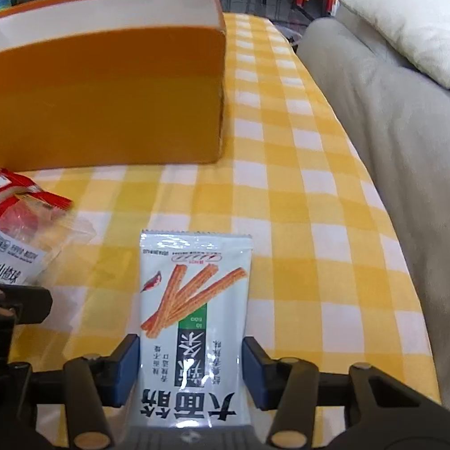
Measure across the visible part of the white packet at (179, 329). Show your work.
True span ≈ 4.4 cm
Endpoints: (141, 328), (243, 332)
Apparent span = √((243 - 141)² + (332 - 328)²) = 102 px
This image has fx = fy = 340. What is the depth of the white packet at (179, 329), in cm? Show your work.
Depth = focal length × true span / apparent span = 340 × 4.4 / 102 = 14.7 cm
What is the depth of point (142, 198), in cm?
24.1
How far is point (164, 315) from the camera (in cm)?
14.5
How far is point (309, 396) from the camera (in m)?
0.073
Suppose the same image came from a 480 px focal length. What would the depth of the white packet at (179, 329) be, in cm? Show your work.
Depth = focal length × true span / apparent span = 480 × 4.4 / 102 = 20.7 cm
